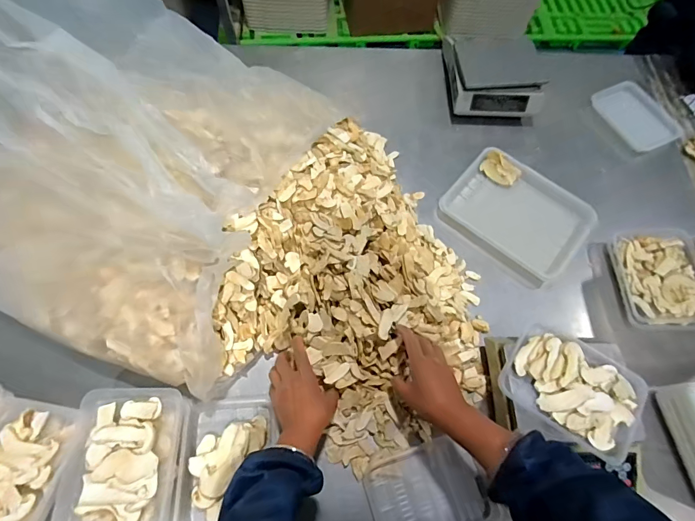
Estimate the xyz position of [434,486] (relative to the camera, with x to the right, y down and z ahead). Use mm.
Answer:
(132, 345, 586)

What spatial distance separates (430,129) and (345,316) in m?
0.51

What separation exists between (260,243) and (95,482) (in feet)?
1.24

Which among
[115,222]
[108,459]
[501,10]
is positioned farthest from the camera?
[501,10]

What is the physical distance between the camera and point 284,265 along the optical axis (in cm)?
63.6

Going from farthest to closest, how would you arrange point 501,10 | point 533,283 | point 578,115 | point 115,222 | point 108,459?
1. point 501,10
2. point 578,115
3. point 533,283
4. point 115,222
5. point 108,459

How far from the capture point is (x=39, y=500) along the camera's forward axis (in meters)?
0.49

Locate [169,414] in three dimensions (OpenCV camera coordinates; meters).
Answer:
(-0.250, 0.215, 0.539)

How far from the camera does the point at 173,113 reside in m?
0.65

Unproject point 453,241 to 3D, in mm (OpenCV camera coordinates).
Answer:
(215, -39, 781)

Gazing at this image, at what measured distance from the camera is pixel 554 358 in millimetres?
555

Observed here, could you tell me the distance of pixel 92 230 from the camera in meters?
0.57

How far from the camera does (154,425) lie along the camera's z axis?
530mm

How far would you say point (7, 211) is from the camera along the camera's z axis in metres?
0.57

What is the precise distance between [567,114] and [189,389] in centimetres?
97.1

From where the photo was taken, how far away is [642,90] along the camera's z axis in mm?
930

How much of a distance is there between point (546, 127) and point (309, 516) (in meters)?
0.92

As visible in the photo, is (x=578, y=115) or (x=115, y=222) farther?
(x=578, y=115)

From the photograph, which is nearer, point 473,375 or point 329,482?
point 329,482

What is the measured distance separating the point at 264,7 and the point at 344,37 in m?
0.42

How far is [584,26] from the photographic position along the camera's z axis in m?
2.13

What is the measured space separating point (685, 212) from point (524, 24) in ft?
5.34

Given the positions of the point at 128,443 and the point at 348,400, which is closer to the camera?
the point at 128,443
